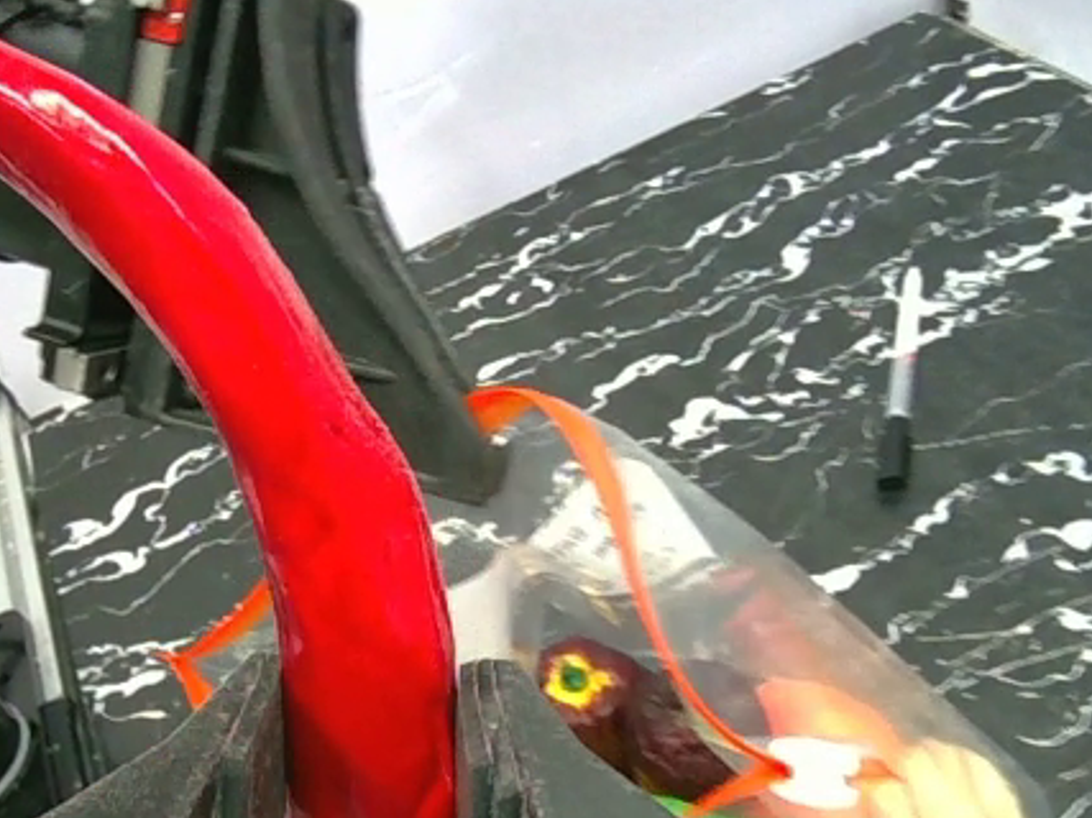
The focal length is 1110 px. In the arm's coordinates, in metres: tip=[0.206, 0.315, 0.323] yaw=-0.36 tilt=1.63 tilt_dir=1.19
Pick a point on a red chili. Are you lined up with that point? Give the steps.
Red chili: pixel (139, 205)
Spot straight below the gripper: (377, 678)
Error right in the picture ≈ -0.006 m
Error up in the picture ≈ 0.010 m
Picture right, in the arm's axes = (cos(yaw), sin(yaw)) = (cos(-0.36), sin(-0.36)) = (0.936, -0.352)
Picture up, in the arm's axes = (-sin(yaw), cos(yaw)) = (0.352, 0.936)
Move = error right × picture right + error up × picture up = -0.006 × (0.936, -0.352) + 0.010 × (0.352, 0.936) = (-0.002, 0.011) m
Target = tip + move = (0.206, 0.315) + (-0.002, 0.011) = (0.204, 0.326) m
Distance to move = √((-0.002)² + 0.011²) = 0.011 m
Lined up (within 0.02 m)? 0.011 < 0.02, so yes
